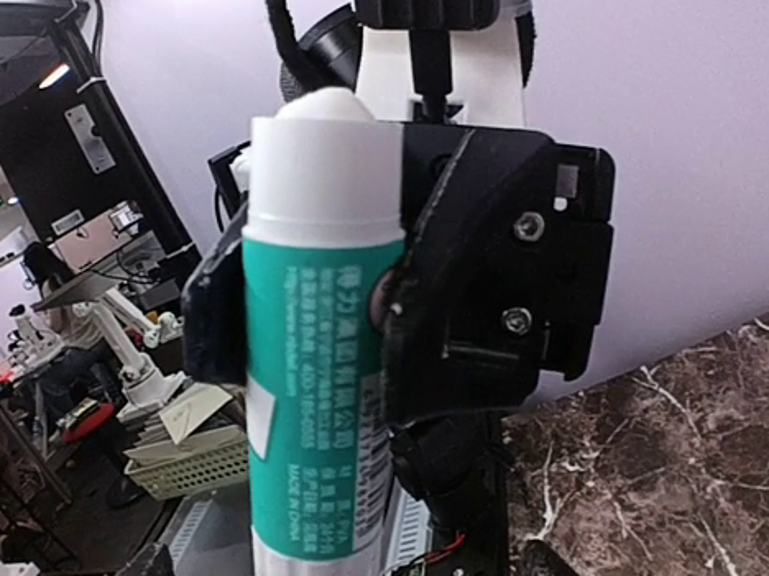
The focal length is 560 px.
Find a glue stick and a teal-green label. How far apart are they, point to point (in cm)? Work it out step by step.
Glue stick: at (322, 232), depth: about 7.0 cm
Teal-green label: at (319, 458), depth: about 7.8 cm
Gap across the image: about 3.1 cm
Depth gap = 7.8 - 7.0 = 0.8 cm
Distance = sqrt(gap across the image^2 + depth gap^2) = sqrt(3.1^2 + 0.8^2) = 3.2 cm
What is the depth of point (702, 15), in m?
0.497
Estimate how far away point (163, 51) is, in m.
0.631
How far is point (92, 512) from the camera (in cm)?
270.7
